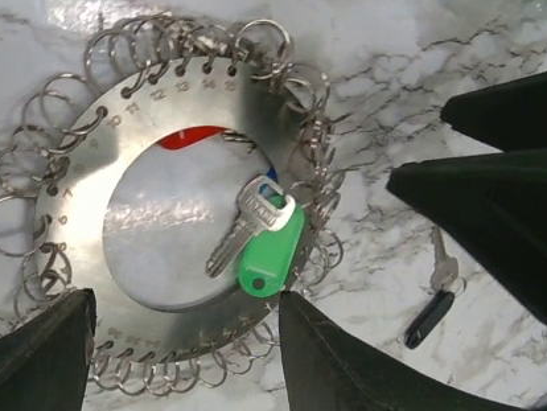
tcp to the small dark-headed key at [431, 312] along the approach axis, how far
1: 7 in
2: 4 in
2: 4 in
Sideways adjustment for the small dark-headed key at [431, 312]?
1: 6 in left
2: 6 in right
2: 6 in right
